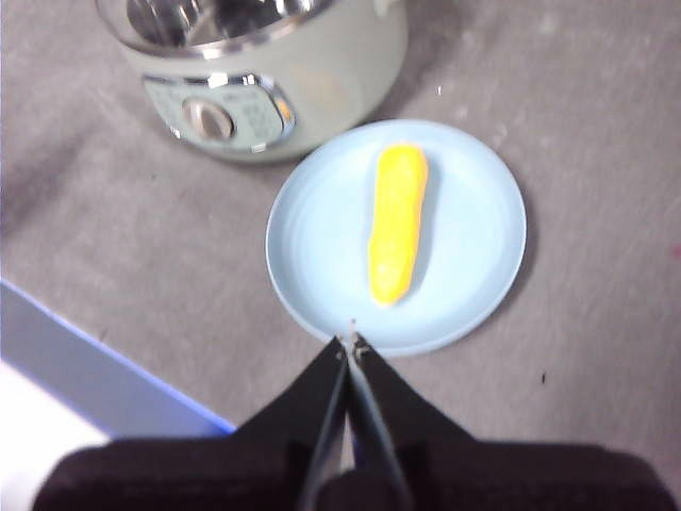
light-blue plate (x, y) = (474, 228)
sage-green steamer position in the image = (320, 64)
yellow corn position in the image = (396, 223)
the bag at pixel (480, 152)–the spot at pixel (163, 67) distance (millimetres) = Not in frame
